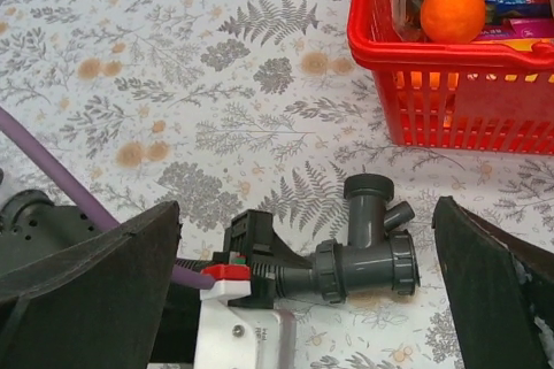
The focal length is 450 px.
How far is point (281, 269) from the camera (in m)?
0.479
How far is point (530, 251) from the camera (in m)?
0.100
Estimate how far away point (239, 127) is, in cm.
62.0
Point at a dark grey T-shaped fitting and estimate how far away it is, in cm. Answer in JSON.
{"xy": [368, 192], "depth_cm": 49.8}
